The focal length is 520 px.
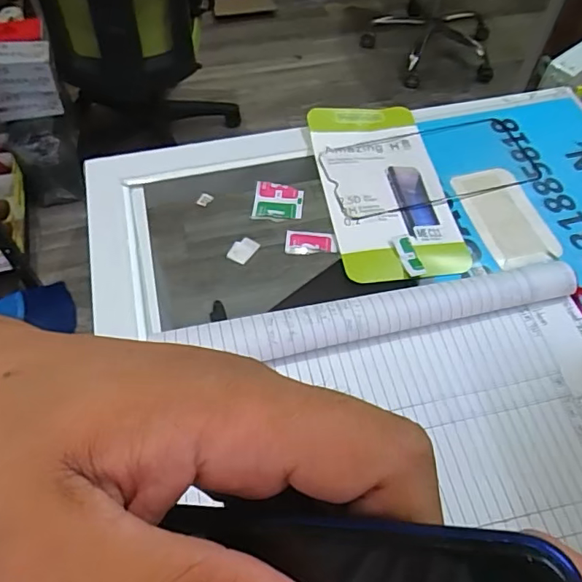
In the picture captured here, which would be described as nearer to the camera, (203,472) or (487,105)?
(203,472)

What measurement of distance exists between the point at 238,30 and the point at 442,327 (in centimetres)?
245.7

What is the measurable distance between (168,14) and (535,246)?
1.291 m

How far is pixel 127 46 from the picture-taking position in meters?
1.441

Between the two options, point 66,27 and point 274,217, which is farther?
point 66,27

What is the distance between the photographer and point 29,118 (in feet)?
5.257

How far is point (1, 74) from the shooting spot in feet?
4.695

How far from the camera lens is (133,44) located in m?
1.436

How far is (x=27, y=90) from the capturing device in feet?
4.882

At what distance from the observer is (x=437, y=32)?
2.167 meters

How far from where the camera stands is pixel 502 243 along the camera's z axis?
13.91 inches

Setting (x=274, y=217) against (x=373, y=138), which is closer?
(x=274, y=217)

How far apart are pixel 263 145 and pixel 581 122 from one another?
25.7 centimetres

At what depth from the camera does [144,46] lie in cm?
143.4

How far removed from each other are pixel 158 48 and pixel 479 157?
128.6 centimetres

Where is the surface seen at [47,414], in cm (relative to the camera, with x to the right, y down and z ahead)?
(-5.2, 2.7, 11.2)

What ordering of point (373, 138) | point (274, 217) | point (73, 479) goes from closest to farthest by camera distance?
point (73, 479), point (274, 217), point (373, 138)

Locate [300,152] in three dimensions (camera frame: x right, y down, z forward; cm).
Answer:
(0.8, -10.6, 40.1)

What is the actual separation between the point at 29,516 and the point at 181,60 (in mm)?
1575

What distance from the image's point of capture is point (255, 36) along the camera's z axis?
2395 mm

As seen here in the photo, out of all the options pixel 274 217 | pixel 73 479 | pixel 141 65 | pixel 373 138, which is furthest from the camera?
pixel 141 65

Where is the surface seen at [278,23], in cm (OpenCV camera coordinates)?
(-5.5, -122.1, 238.0)

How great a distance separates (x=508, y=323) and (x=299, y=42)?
2.313m
